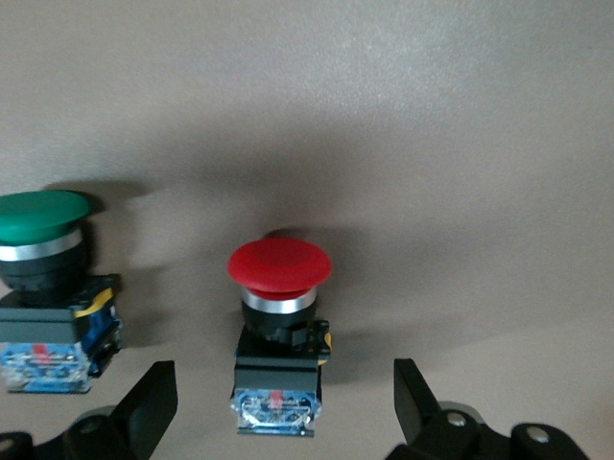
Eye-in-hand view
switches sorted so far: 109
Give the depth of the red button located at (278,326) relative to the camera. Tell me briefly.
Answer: Estimated at 5.6 in.
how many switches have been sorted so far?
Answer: 109 switches have been sorted so far.
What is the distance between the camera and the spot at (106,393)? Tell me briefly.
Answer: Estimated at 7.3 in.
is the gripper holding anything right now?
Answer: no, its fingers are open and empty.
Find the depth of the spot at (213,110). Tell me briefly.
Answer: 5.7 in.
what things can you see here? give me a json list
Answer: ["green push-button switch", "red push-button switch", "gripper fingers"]
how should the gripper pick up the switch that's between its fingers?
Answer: grip the body's sides, not the cap
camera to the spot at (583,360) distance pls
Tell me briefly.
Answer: Its depth is about 6.9 in.
